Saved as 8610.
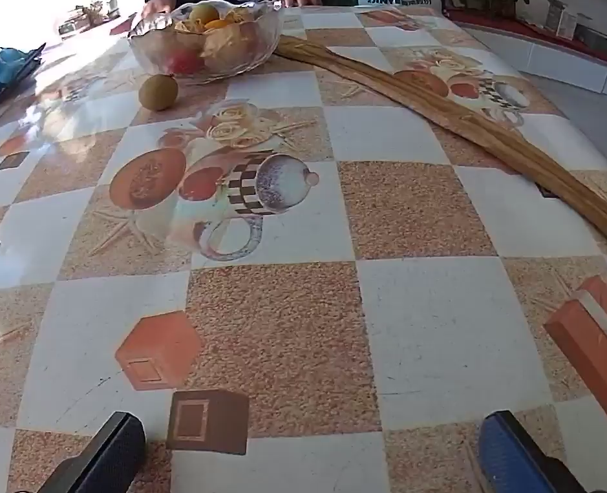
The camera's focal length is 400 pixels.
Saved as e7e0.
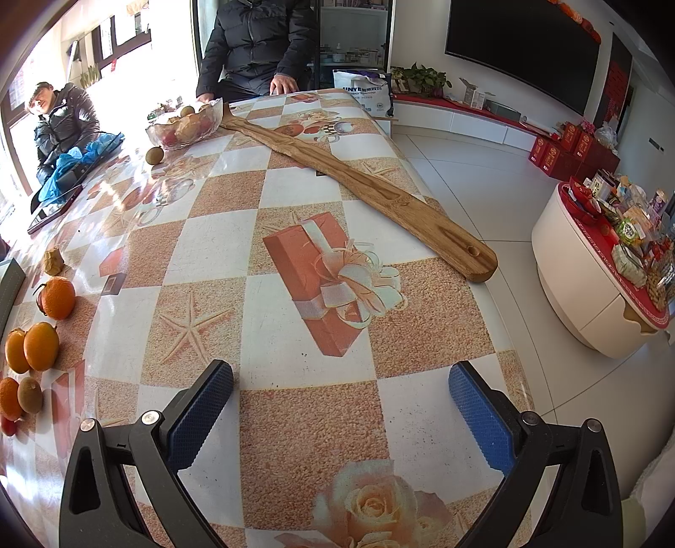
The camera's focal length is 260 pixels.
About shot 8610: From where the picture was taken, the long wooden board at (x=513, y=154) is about 19 cm away.
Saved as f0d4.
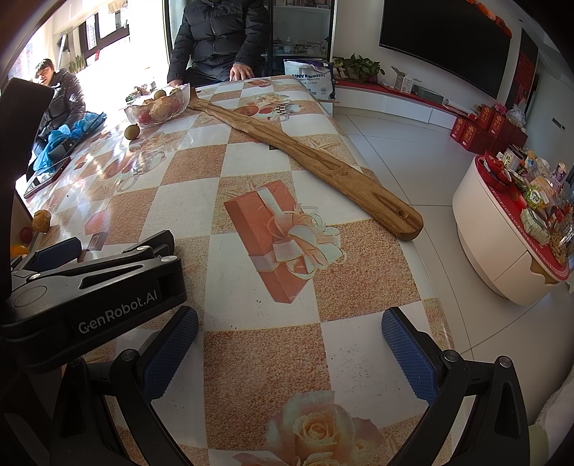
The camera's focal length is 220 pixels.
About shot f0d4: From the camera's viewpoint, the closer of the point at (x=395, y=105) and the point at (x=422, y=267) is the point at (x=422, y=267).
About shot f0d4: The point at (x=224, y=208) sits 16 cm from the camera.
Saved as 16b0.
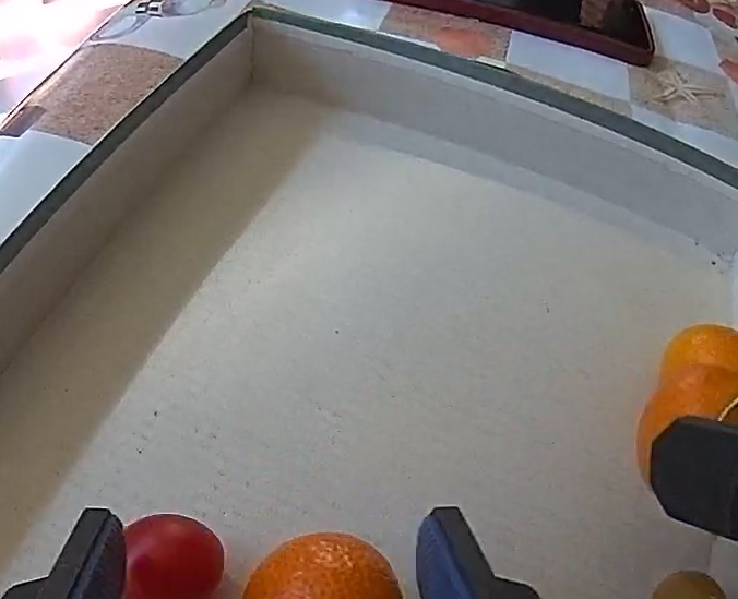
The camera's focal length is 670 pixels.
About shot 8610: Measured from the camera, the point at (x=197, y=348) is 13 cm away.
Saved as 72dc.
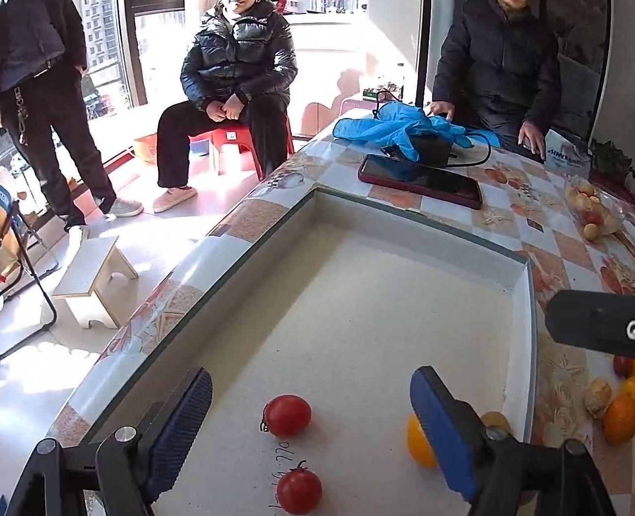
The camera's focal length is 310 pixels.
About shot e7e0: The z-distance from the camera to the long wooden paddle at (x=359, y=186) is 18 cm.
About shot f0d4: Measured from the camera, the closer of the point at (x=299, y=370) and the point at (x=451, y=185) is the point at (x=299, y=370).
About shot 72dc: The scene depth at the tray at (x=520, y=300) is 21 cm.
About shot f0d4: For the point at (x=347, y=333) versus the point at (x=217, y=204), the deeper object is the point at (x=217, y=204).
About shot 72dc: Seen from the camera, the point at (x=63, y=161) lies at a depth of 117 cm.
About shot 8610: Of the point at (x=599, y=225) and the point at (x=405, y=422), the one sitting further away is the point at (x=599, y=225).
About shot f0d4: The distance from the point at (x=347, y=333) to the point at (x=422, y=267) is 7 cm.
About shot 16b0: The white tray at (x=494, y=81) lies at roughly 23 cm from the camera.
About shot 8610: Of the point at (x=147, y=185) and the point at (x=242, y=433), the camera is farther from the point at (x=147, y=185).
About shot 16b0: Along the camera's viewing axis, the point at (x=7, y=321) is 16 cm out.
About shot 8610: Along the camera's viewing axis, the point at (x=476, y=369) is 12 cm out.
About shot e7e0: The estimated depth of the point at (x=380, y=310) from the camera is 13 cm.
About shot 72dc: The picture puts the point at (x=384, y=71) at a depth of 114 cm.
